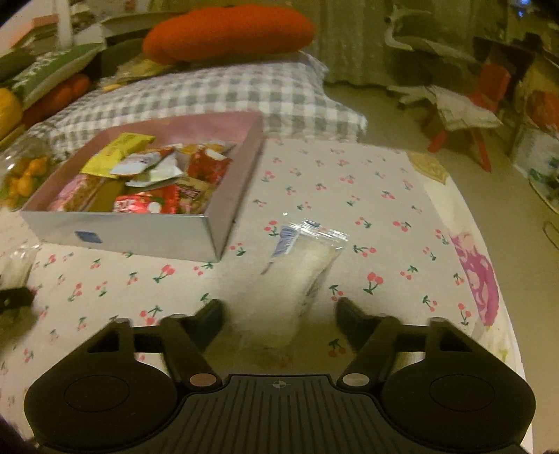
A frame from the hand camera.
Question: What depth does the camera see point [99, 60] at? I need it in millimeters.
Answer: I'd estimate 555 mm.

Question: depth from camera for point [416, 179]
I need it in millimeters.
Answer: It's 266 mm away.

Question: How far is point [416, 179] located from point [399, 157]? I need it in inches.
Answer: About 2.0 in, straight-line.

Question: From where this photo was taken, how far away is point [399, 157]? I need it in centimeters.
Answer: It's 30.0 cm away.

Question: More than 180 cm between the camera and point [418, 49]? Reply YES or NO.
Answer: NO.

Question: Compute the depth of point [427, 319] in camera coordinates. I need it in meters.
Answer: Depth: 0.151 m.

